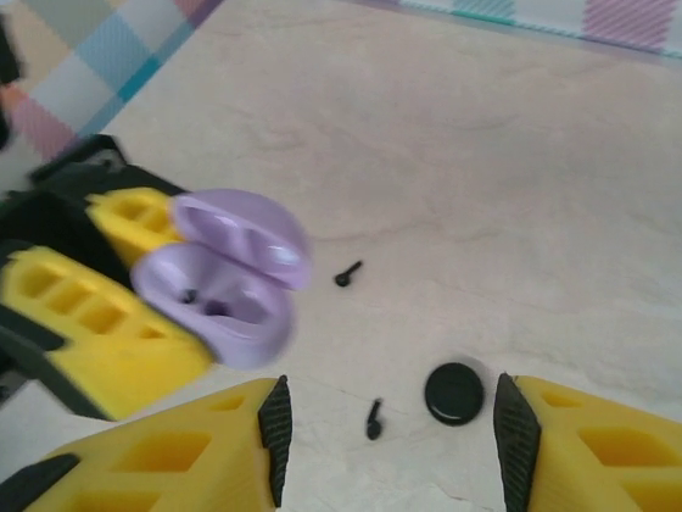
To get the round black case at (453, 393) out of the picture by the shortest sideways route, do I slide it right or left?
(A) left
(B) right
B
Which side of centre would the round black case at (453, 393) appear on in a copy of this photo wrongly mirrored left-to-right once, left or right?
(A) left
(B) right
A
